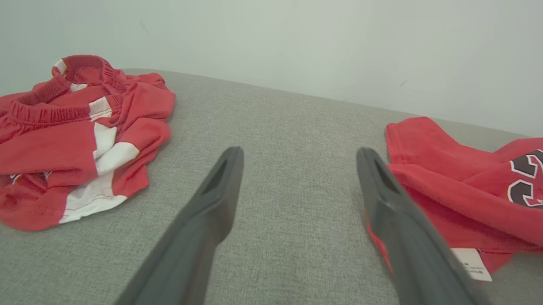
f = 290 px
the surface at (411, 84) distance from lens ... 24 inches
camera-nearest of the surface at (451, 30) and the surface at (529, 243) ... the surface at (529, 243)
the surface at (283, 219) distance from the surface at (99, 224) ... 5 inches
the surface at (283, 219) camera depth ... 9 inches
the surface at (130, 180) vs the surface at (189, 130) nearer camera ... the surface at (130, 180)
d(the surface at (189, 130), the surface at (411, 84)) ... 20 inches
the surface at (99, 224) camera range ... 8 inches
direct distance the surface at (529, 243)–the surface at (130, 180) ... 13 inches
